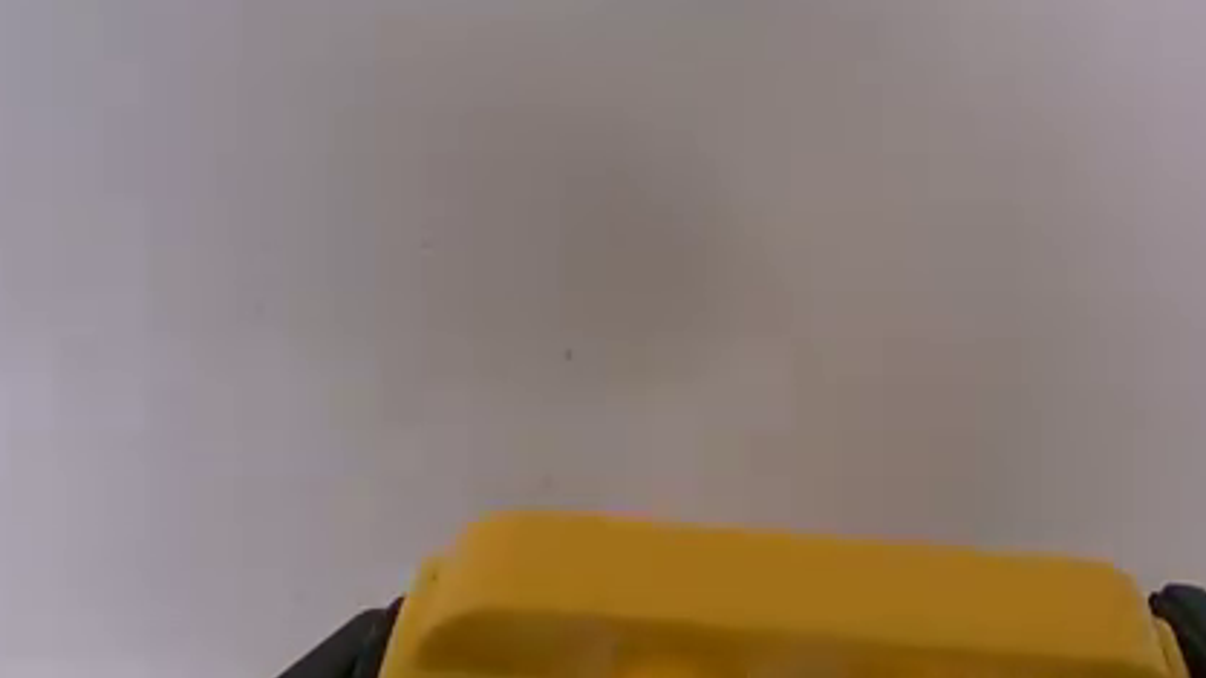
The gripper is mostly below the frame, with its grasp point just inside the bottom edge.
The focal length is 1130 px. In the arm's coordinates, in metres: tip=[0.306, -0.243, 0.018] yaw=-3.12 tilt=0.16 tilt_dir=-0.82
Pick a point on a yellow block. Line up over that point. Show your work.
Yellow block: pixel (789, 575)
Where the gripper would land: (774, 664)
Gap right in the picture ≈ 0.002 m
Gap up in the picture ≈ 0.016 m
Picture right, in the arm's axes = (cos(yaw), sin(yaw)) = (cos(-3.12), sin(-3.12)) = (-1.000, -0.022)
Picture up, in the arm's axes = (-sin(yaw), cos(yaw)) = (0.022, -1.000)
Move = gap right * picture right + gap up * picture up = 0.002 * (-1.000, -0.022) + 0.016 * (0.022, -1.000) = (-0.002, -0.016) m
Target = tip + move = (0.306, -0.243) + (-0.002, -0.016) = (0.304, -0.259) m
Length of the move = sqrt((-0.002)^2 + (-0.016)^2) = 0.016 m
Lined up before the move (within 0.02 m)? 0.016 < 0.02, so yes
